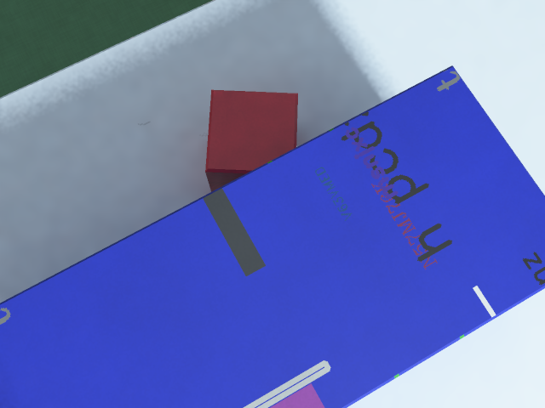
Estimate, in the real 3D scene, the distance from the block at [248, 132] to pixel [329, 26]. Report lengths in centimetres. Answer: ~8 cm.
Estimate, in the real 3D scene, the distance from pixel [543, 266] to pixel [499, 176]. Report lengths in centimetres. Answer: ~3 cm.
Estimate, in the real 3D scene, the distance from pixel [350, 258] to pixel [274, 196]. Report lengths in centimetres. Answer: ~3 cm.
